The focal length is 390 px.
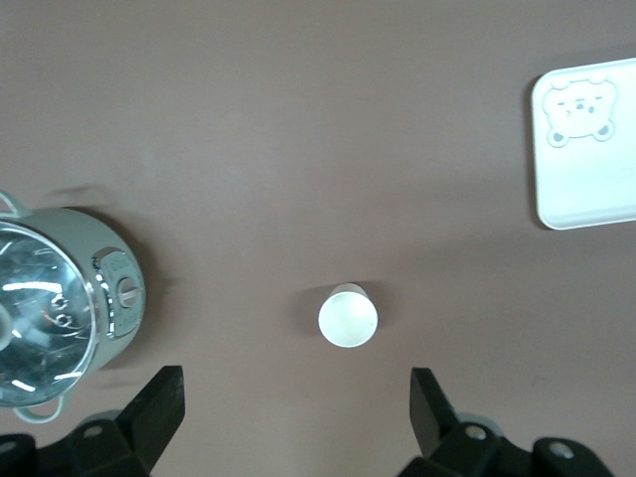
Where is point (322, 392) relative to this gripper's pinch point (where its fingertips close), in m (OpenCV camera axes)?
(0.012, 0.177, 0.451)

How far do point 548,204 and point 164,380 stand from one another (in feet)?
1.90

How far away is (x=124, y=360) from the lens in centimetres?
61.8

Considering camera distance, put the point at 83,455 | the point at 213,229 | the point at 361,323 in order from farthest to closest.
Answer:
the point at 213,229, the point at 361,323, the point at 83,455

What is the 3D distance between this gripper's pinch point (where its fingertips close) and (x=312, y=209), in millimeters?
421

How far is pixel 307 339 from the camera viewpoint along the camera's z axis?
0.60 metres

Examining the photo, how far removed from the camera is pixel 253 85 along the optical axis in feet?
1.79

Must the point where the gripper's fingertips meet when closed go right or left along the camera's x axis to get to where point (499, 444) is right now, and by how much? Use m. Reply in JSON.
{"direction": "right", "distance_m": 0.057}

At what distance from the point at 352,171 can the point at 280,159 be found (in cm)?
10.5

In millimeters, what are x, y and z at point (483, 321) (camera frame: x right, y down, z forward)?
(249, 121, 589)

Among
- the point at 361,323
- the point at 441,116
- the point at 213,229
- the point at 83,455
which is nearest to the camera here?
the point at 83,455

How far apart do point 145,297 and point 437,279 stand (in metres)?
0.45

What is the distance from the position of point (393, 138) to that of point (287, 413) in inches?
18.13

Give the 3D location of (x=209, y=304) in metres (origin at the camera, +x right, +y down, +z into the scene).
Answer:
(-0.174, 0.096, 0.599)

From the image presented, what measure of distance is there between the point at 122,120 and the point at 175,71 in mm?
106

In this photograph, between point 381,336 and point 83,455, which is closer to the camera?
point 83,455

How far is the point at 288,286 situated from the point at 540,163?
407 millimetres

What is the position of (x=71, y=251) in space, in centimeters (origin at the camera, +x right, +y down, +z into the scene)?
(-30.1, 1.1, 46.0)

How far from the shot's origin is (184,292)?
597mm

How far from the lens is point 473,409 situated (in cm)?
61.1

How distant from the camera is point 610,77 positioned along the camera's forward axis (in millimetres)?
525

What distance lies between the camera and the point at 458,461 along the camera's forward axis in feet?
0.30

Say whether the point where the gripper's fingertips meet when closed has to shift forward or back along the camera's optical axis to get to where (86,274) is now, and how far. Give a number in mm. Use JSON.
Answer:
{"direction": "forward", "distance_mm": 298}

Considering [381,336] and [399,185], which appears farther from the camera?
[381,336]

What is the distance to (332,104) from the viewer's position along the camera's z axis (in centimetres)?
54.6

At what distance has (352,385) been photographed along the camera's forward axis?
0.61m

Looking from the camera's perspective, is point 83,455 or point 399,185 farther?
point 399,185
